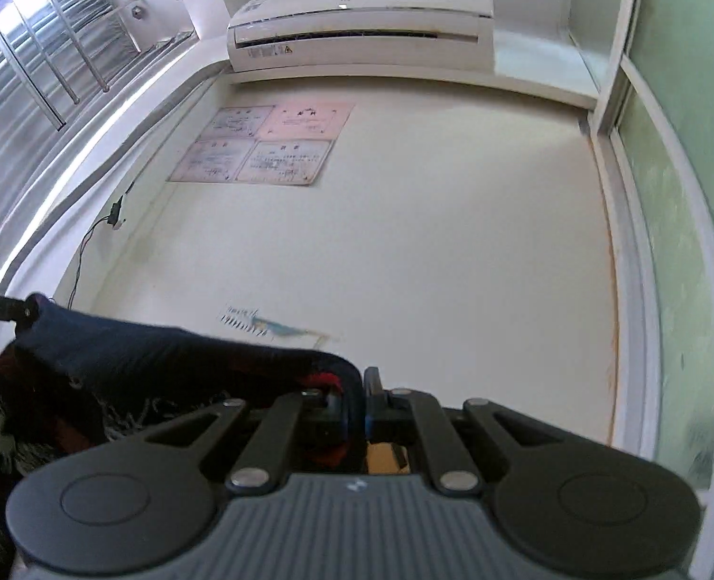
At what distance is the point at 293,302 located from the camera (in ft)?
2.28

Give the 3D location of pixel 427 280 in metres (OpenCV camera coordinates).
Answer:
(0.138, -0.018, 0.689)

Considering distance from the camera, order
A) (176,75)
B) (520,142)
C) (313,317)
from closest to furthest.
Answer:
1. (313,317)
2. (520,142)
3. (176,75)

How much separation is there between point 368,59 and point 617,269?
931 mm

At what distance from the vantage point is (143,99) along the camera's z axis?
3.684 feet

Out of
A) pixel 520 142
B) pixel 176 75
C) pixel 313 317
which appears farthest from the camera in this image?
pixel 176 75

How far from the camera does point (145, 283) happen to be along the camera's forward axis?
77.2 cm

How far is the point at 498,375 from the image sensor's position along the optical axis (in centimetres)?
59.9

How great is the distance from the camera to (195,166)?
3.070 ft

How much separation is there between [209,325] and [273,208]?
0.31 metres

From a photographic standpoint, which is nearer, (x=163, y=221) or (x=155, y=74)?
(x=163, y=221)

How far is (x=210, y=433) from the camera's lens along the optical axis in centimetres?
7.1

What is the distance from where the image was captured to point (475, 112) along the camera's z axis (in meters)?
0.92

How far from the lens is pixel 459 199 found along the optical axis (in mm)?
773

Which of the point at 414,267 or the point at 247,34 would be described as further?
the point at 247,34

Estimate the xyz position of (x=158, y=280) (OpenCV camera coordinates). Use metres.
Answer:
(-0.481, -0.027, 0.767)

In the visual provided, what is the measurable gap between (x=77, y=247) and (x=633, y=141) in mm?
1501

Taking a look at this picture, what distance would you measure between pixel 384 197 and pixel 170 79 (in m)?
1.16

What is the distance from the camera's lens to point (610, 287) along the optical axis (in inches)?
25.74

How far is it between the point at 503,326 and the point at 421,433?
2.042 ft

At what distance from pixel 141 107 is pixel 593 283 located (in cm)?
160.7

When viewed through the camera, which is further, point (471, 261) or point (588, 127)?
point (588, 127)

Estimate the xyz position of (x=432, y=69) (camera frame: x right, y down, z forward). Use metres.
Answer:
(0.227, -0.682, 0.923)
